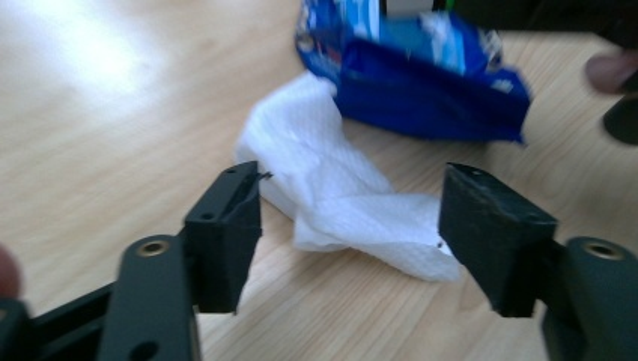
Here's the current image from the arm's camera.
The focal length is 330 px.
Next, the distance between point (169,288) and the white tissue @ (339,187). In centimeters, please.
Roughly 10 centimeters.

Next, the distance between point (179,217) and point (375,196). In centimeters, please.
Roughly 9 centimeters.

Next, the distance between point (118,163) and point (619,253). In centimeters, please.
Roughly 19 centimeters.

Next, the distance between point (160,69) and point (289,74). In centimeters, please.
Roughly 8 centimeters.

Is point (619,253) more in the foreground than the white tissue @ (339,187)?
Yes.

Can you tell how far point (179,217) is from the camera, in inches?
Roughly 6 inches.

